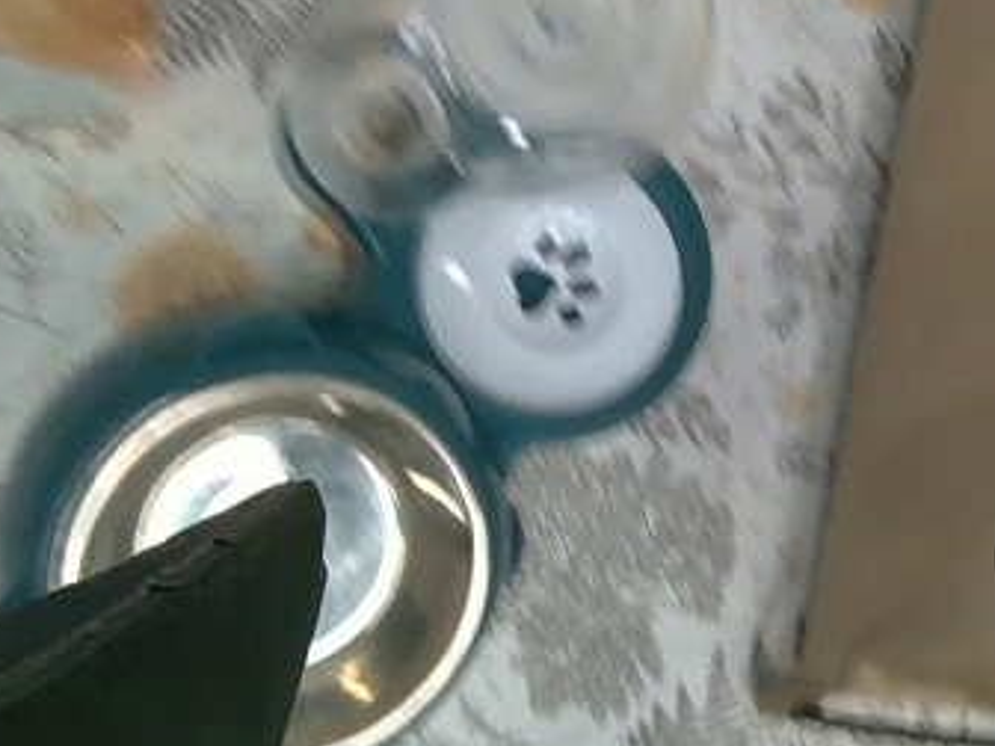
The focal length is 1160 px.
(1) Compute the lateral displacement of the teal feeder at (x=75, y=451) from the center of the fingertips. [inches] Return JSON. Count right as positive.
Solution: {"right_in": -6.4}
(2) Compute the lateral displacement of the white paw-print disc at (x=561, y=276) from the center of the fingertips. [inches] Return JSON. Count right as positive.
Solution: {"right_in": -1.5}
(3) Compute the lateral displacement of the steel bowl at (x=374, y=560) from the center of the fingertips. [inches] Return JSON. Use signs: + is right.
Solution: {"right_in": -3.7}
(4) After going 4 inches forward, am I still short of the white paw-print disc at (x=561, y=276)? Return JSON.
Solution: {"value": true}
